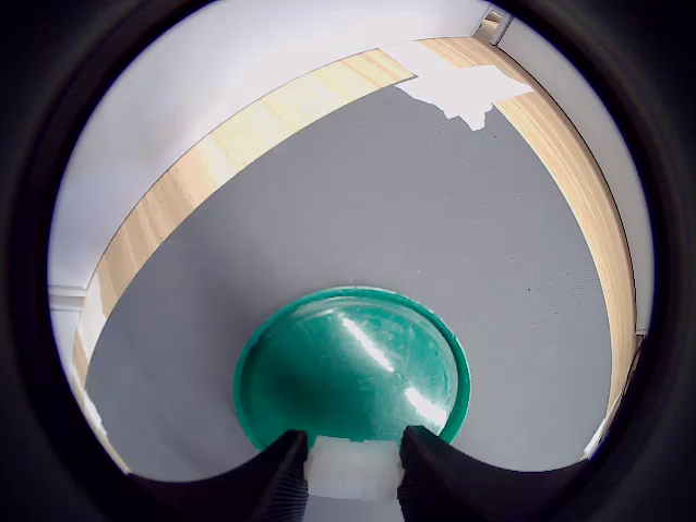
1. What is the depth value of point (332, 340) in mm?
Around 102 millimetres
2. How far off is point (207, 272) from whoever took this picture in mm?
Around 107 millimetres
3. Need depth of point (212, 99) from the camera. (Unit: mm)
Around 94 millimetres
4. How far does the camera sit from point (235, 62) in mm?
Around 81 millimetres
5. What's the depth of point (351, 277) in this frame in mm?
Around 109 millimetres
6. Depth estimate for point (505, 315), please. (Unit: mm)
Around 110 millimetres
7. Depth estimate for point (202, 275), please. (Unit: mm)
Around 106 millimetres
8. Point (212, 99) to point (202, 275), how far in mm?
Around 74 millimetres
